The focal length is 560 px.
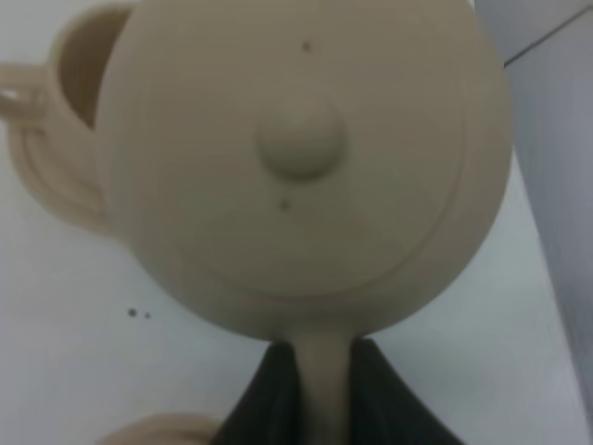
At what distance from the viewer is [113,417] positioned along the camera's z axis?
7.21 inches

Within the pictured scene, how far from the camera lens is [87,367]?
0.18 m

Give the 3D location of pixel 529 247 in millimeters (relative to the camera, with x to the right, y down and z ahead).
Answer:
(119, 11, 286)

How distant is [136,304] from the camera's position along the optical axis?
0.20 m

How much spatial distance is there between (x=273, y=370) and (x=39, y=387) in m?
0.11

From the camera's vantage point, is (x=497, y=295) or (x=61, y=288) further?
(x=497, y=295)

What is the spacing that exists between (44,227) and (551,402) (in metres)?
0.24

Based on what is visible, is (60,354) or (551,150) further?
(551,150)

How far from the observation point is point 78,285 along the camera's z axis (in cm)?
19.1

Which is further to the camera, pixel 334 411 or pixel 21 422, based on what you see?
pixel 21 422

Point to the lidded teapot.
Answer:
(301, 158)

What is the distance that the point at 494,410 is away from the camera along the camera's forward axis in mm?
253

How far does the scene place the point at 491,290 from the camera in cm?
26.5

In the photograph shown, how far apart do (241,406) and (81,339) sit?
0.11 metres

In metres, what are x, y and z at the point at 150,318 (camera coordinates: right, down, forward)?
(-0.052, 0.033, 0.202)

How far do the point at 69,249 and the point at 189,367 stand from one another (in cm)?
5.9

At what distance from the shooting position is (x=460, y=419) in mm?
243

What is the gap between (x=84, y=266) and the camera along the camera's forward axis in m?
0.19
